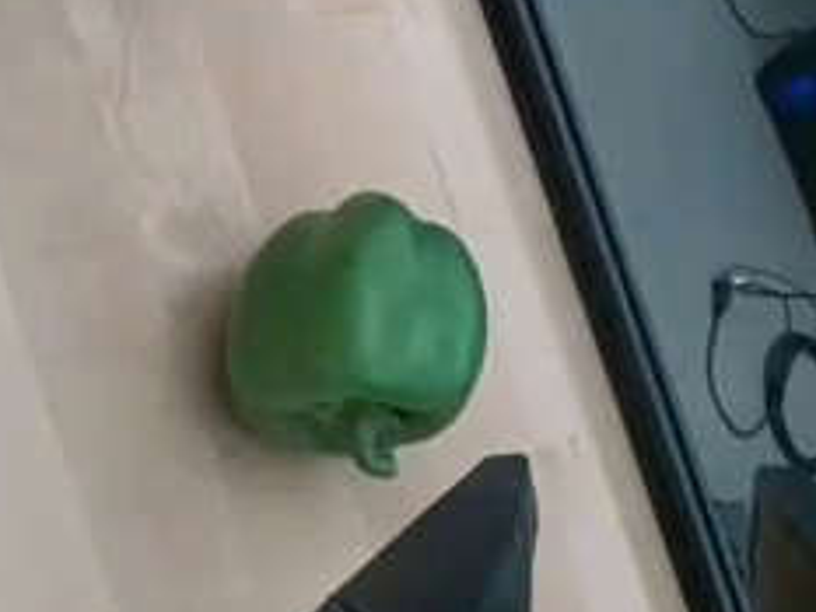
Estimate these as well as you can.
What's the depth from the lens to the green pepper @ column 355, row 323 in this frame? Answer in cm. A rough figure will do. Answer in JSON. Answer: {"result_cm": 34}
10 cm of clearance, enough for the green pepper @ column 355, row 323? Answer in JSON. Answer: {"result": true}
